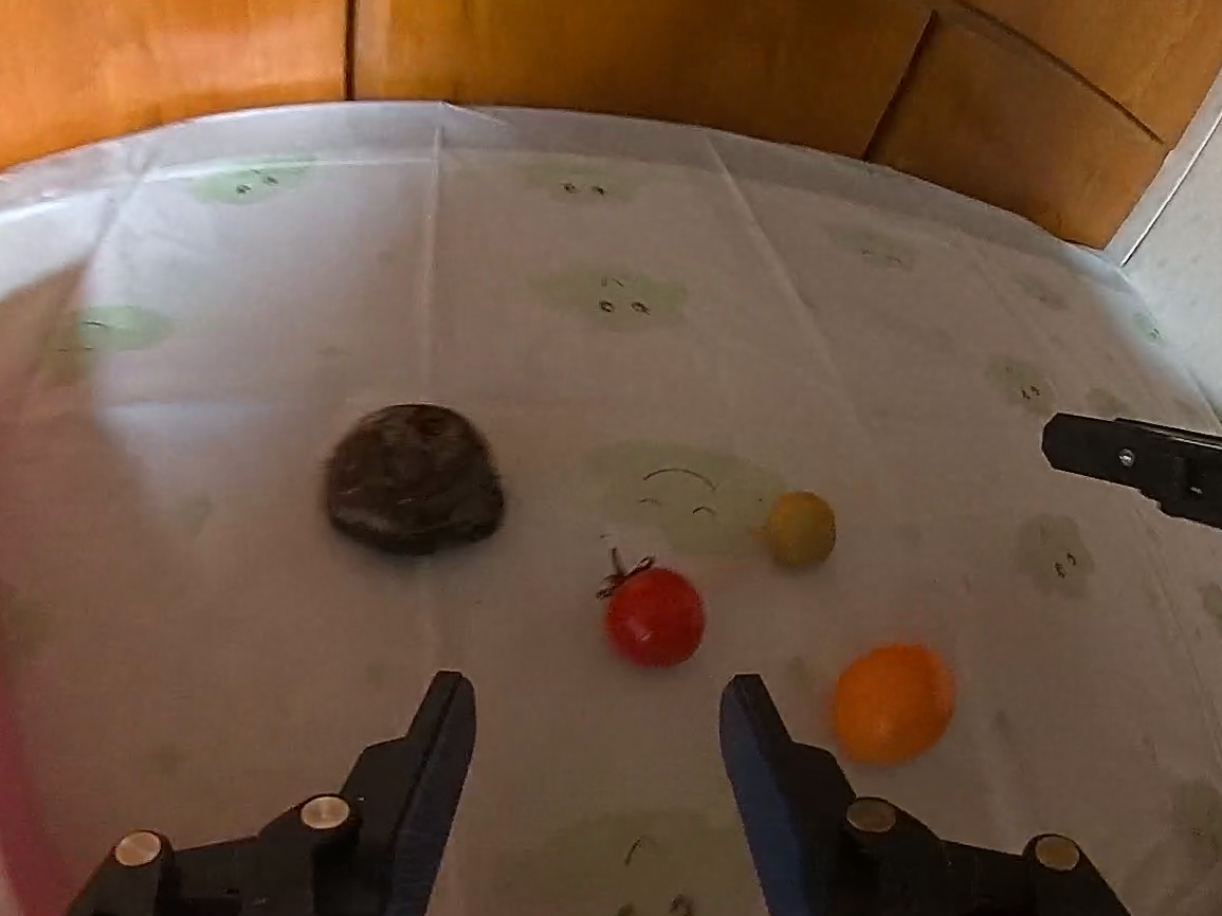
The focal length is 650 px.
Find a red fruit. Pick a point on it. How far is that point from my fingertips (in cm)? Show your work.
Where the fingertips would meet: at (592, 684), depth ~ 13.1 cm
Red fruit: at (655, 617), depth ~ 15.9 cm
Forward = object depth - fingertip depth = 15.9 - 13.1 = 2.8 cm
Right of the fingertips ~ 1.5 cm
Down from the fingertips ~ -1.0 cm
Total distance = sqrt(forward**2 + right**2 + down**2) = sqrt(2.8**2 + 1.5**2 + (-1.0)**2) = 3.3 cm
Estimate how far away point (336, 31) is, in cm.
28.6
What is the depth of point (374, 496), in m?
0.160
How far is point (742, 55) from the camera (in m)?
0.345
